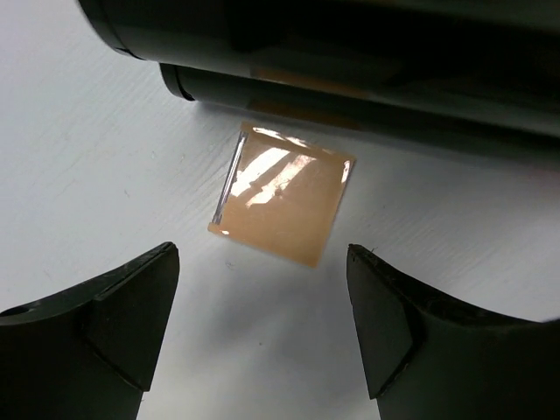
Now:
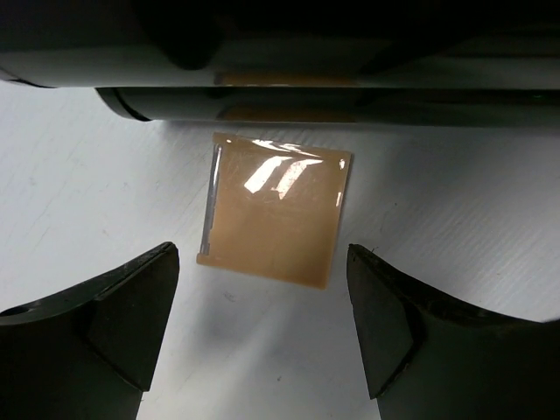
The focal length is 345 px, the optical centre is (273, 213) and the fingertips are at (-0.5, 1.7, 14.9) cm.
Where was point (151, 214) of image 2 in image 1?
[171, 183]
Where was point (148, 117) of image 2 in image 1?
[193, 97]
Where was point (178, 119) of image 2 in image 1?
[214, 103]
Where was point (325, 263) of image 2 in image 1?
[319, 247]
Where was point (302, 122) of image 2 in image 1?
[316, 123]
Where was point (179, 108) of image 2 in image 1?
[217, 93]
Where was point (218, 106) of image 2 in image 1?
[250, 97]
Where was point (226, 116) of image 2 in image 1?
[254, 107]
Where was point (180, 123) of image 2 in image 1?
[213, 107]
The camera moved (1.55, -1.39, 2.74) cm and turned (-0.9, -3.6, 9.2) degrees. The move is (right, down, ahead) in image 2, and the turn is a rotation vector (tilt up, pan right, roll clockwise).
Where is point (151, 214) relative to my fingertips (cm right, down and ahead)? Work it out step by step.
Match in image 1: (171, 183)
Lens distortion: small
Corrected for the turn = (171, 183) rotated by (0.9, 3.6, -9.2) degrees = (190, 193)
Parallax in x = 190 - 151 = 39 px
Pixels from centre = 190 - 273 = -83 px
Depth = (focal length * move right - pixels from centre * move ahead) / parallax = (345 * 1.55 - (-83) * 2.74) / 39 = (534.75 - (-227.42)) / 39 = 762.17 / 39 = 19.5 cm
Right of the camera = (x - centre x) * depth / focal length = (151 - 273) * 19.5 / 345 = -6.9 cm
Down from the camera = (y - centre y) * depth / focal length = (214 - 213) * 19.5 / 345 = 0.1 cm
Offset = (right, down, depth) - fingertips = (-6.9, 0.1, 19.5) - (-0.5, 1.7, 14.9) = (-6.4, -1.6, 4.6) cm
Would closing now pinch that exact spot? no
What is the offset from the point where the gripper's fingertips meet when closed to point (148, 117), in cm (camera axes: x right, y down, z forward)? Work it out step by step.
Match in image 1: (193, 97)
Lens distortion: small
Corrected for the turn = (193, 97) rotated by (0.9, 3.6, -9.2) degrees = (197, 105)
Parallax in x = 197 - 148 = 49 px
Pixels from centre = 197 - 273 = -76 px
Depth = (focal length * move right - pixels from centre * move ahead) / parallax = (345 * 1.55 - (-76) * 2.74) / 49 = (534.75 - (-208.24)) / 49 = 742.99 / 49 = 15.2 cm
Right of the camera = (x - centre x) * depth / focal length = (148 - 273) * 15.2 / 345 = -5.5 cm
Down from the camera = (y - centre y) * depth / focal length = (117 - 213) * 15.2 / 345 = -4.2 cm
Offset = (right, down, depth) - fingertips = (-5.5, -4.2, 15.2) - (-0.5, 1.7, 14.9) = (-5.0, -5.9, 0.3) cm
Would closing now pinch that exact spot? no
